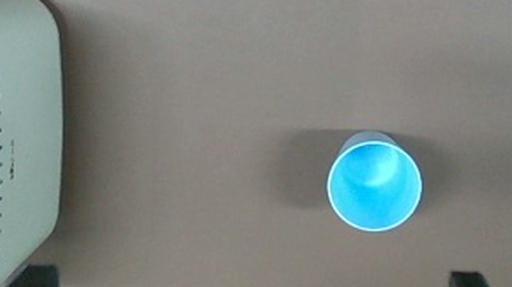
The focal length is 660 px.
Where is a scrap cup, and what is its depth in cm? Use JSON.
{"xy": [376, 185], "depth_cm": 60.6}
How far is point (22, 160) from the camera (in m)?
0.532
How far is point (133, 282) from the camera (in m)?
0.652
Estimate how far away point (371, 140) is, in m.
0.570
